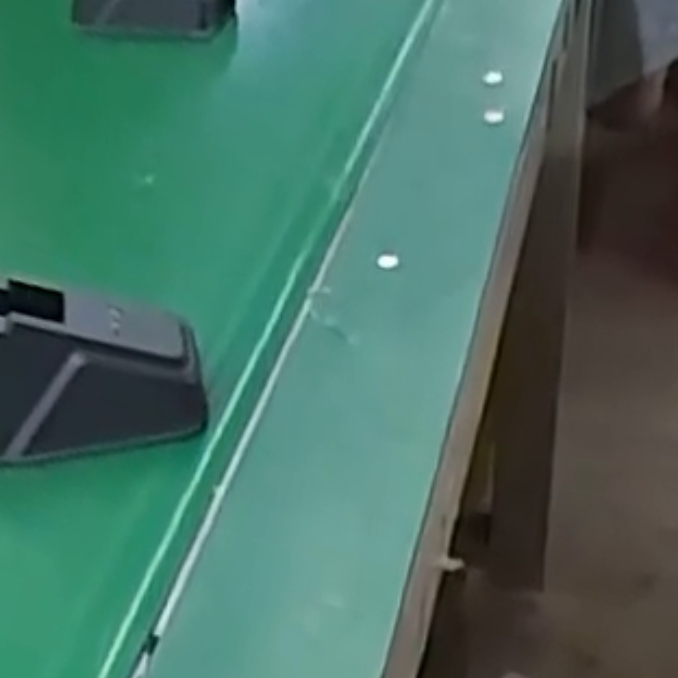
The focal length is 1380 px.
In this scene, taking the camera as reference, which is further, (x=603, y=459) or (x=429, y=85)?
(x=603, y=459)

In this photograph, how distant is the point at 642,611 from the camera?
126.6cm

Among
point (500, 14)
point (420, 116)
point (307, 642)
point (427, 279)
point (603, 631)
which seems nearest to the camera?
point (307, 642)

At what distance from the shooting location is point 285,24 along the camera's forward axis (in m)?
0.819

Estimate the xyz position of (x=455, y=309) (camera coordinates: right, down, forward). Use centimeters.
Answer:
(3.5, -0.9, 42.4)

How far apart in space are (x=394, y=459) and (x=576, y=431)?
3.651ft

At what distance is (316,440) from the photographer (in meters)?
0.362

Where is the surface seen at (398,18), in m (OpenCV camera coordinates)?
(0.037, -0.198, 0.867)

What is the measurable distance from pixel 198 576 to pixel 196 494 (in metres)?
0.030

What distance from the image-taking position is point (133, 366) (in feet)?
1.203

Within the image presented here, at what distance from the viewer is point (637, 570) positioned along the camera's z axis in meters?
1.262

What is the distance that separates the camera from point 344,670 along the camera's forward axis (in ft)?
1.009

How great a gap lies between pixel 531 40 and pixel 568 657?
32.93 inches

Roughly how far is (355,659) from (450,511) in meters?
0.073

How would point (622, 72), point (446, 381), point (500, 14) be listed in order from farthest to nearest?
1. point (622, 72)
2. point (500, 14)
3. point (446, 381)

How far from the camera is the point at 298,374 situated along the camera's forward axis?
0.386 m

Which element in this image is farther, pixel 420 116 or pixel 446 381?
pixel 420 116

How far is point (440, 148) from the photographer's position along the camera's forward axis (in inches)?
20.27

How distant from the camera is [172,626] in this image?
0.317 meters

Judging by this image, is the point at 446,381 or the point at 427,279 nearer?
the point at 446,381

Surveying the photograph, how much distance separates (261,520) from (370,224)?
0.146 meters

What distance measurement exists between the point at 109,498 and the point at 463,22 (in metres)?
0.313

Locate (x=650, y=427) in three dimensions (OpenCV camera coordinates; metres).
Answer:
(0.333, 0.094, 1.478)
